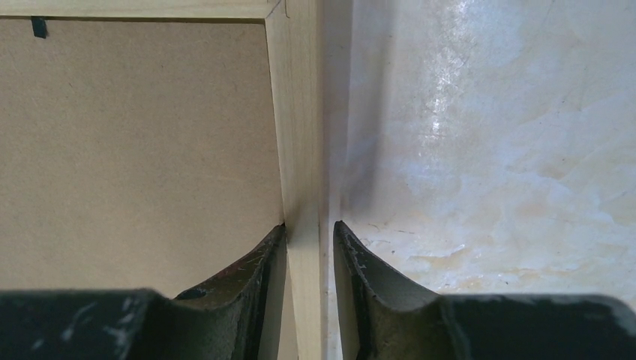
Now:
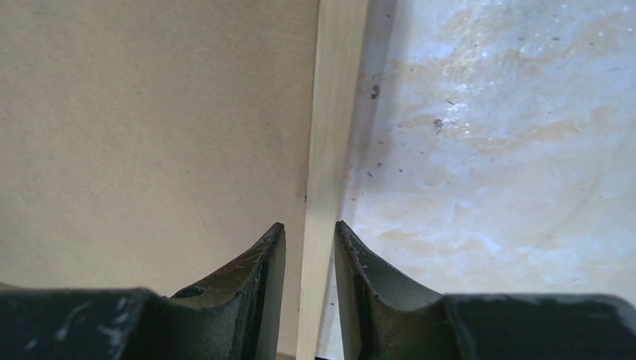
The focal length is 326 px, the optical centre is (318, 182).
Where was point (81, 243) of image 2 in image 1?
out of view
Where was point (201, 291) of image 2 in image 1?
on the gripper
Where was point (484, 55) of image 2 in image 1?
hidden
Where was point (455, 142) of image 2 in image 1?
hidden
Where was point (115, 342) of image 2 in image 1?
on the gripper
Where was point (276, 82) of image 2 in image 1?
hidden
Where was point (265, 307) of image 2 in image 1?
on the gripper
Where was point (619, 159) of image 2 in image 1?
hidden
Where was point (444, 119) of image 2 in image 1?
hidden
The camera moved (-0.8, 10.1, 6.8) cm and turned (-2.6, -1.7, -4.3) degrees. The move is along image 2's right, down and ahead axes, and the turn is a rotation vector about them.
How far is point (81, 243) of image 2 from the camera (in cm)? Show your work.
In image 1: out of view, so can't triangulate
Estimated depth ≈ 24.1 cm
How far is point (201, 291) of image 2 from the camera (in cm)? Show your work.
In image 1: it moves with the camera, so can't triangulate
Estimated depth ≈ 7.2 cm
